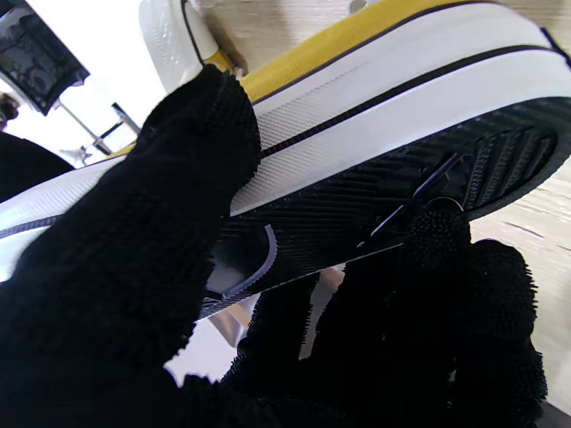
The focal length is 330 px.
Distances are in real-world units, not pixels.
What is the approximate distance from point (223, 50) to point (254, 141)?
0.249m

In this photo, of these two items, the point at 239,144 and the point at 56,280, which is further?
the point at 239,144

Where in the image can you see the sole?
(392, 196)

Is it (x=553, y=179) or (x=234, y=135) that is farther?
(x=553, y=179)

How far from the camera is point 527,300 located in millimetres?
90

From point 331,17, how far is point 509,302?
0.545 ft

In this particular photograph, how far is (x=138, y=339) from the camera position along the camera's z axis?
0.175 ft

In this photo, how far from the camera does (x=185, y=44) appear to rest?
234mm

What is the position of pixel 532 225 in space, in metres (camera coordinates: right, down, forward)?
(0.147, 0.007, 0.181)

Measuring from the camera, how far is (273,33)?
0.229 m

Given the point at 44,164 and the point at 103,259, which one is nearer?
the point at 103,259

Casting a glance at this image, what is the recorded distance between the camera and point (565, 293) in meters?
0.199

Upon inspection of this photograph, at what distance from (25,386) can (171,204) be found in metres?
0.033

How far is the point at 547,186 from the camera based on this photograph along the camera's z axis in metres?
0.156

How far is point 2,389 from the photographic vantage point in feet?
0.150

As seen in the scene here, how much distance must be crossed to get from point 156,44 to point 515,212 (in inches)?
10.40

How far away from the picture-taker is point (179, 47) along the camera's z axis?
0.236 meters

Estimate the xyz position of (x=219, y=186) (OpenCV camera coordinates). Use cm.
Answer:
(-1.4, -0.6, 7.0)
